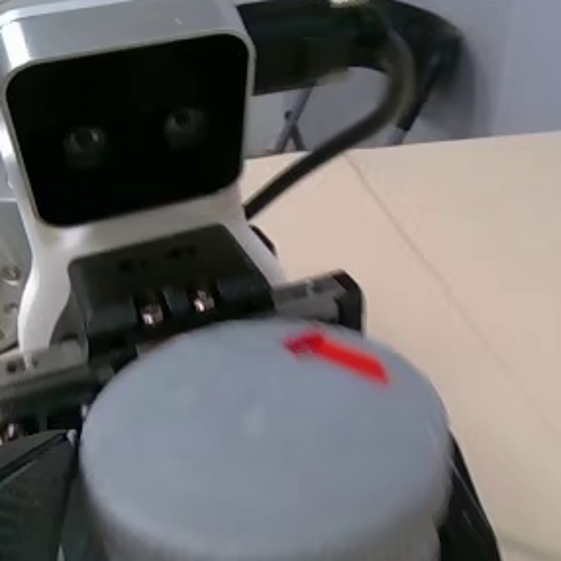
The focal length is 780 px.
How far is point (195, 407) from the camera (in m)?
0.101
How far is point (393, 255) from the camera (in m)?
0.527
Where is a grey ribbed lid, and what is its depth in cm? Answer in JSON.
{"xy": [252, 452], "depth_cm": 9.3}
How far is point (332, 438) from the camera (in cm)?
9.5
